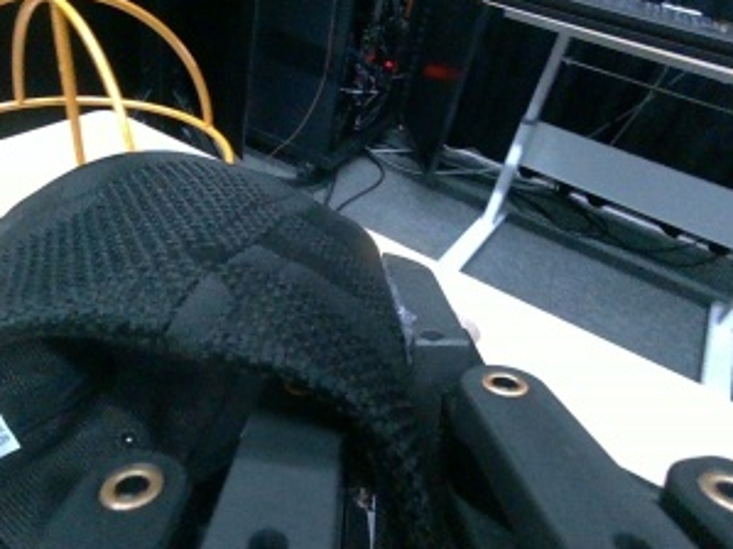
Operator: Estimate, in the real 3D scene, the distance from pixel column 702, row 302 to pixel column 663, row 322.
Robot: ~0.8 ft
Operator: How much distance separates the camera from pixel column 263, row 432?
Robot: ~0.2 ft
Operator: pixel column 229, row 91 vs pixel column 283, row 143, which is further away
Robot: pixel column 283, row 143
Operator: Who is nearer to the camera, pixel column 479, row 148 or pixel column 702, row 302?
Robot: pixel column 702, row 302
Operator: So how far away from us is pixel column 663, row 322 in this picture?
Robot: ~5.5 ft
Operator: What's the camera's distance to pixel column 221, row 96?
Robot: ~5.0 ft
